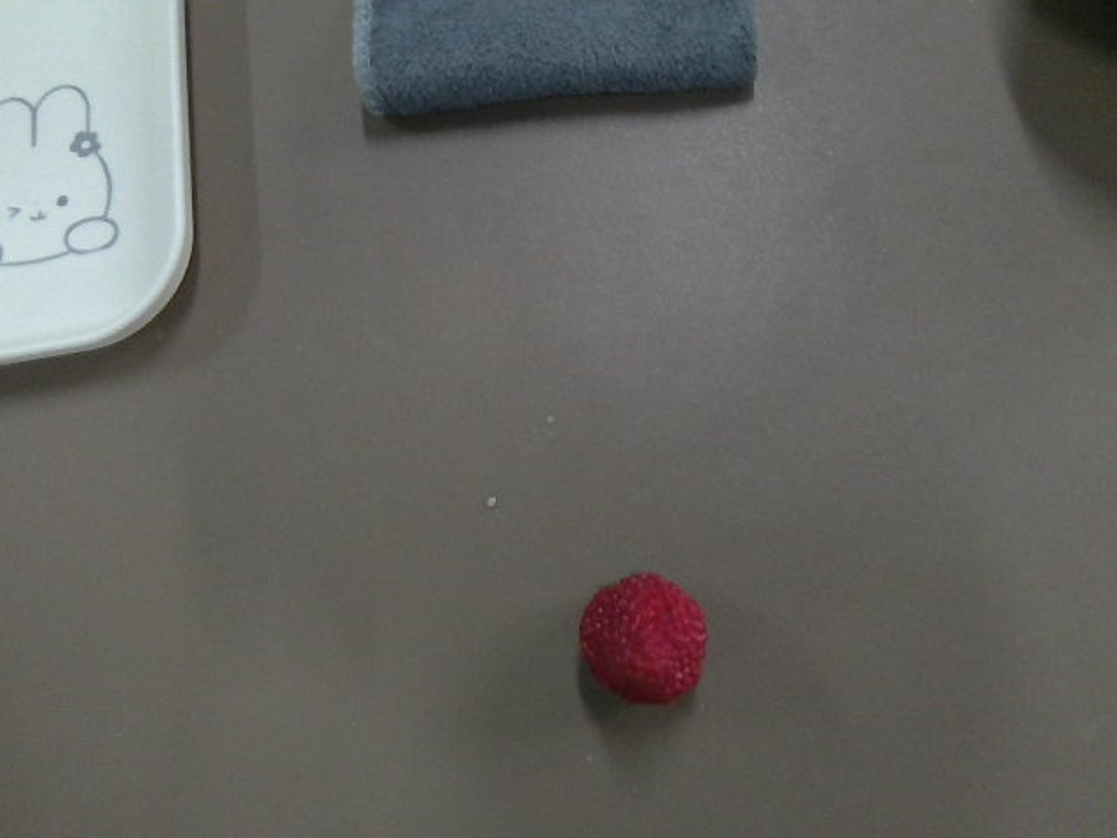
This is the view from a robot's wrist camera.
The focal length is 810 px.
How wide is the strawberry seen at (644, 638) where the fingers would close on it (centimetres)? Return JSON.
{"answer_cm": 3.1}
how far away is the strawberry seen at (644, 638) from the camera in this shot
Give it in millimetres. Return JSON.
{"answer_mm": 190}
